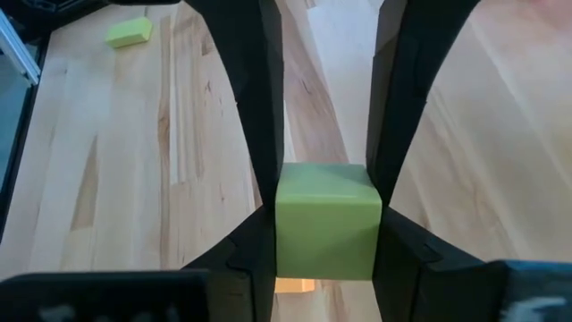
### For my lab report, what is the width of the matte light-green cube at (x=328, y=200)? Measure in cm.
3.0 cm.

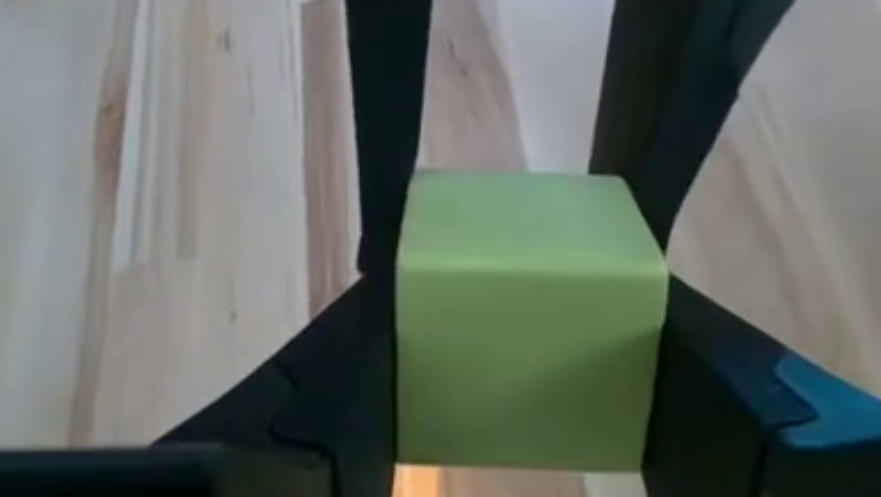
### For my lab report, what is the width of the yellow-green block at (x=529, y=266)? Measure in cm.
3.0 cm.

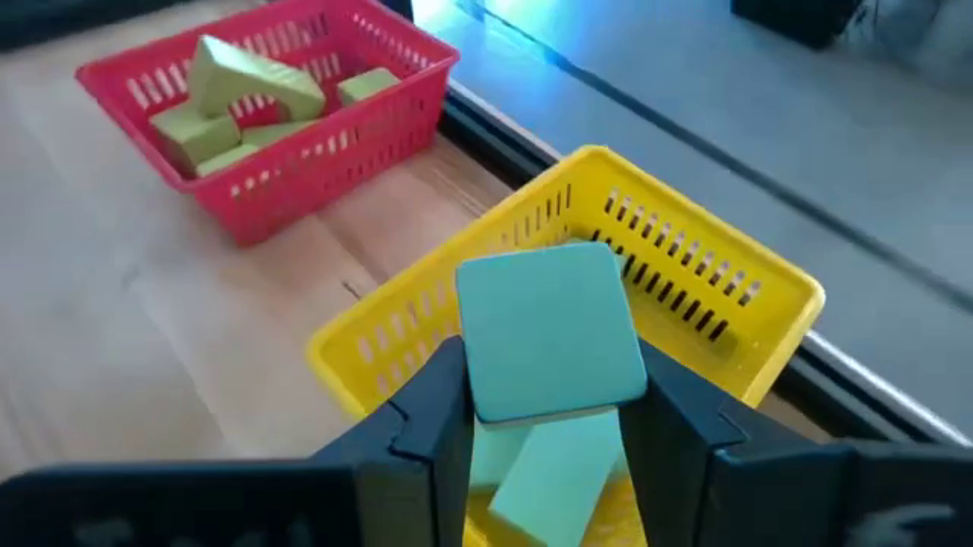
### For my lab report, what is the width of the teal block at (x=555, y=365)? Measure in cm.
2.9 cm.

